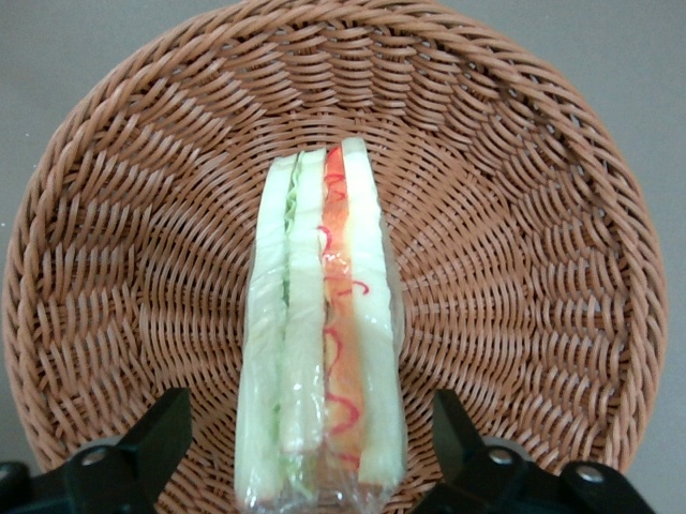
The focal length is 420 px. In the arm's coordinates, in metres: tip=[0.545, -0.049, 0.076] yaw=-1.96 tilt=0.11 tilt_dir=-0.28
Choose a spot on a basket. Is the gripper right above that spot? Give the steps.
Basket: at (515, 269)
Spot straight below the gripper: (315, 395)
Gap right in the picture ≈ 0.103 m
Gap up in the picture ≈ 0.044 m
Picture right, in the arm's axes = (cos(yaw), sin(yaw)) = (cos(-1.96), sin(-1.96)) = (-0.379, -0.925)
Picture up, in the arm's axes = (-sin(yaw), cos(yaw)) = (0.925, -0.379)
Move = gap right * picture right + gap up * picture up = 0.103 * (-0.379, -0.925) + 0.044 * (0.925, -0.379) = (0.002, -0.112) m
New position = tip + move = (0.545, -0.049) + (0.002, -0.112) = (0.547, -0.161) m
Length of the move = sqrt(0.002^2 + (-0.112)^2) = 0.112 m
Lined up (within 0.02 m)? 0.112 >= 0.02, so no
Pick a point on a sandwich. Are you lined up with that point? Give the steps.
Sandwich: at (323, 343)
Spot straight below the gripper: (315, 395)
Gap right in the picture ≈ 0.006 m
Gap up in the picture ≈ 0.030 m
Picture right, in the arm's axes = (cos(yaw), sin(yaw)) = (cos(-1.96), sin(-1.96)) = (-0.379, -0.925)
Picture up, in the arm's axes = (-sin(yaw), cos(yaw)) = (0.925, -0.379)
Move = gap right * picture right + gap up * picture up = 0.006 * (-0.379, -0.925) + 0.030 * (0.925, -0.379) = (0.025, -0.017) m
New position = tip + move = (0.545, -0.049) + (0.025, -0.017) = (0.570, -0.066) m
Length of the move = sqrt(0.025^2 + (-0.017)^2) = 0.030 m
Lined up (within 0.02 m)? 0.030 >= 0.02, so no
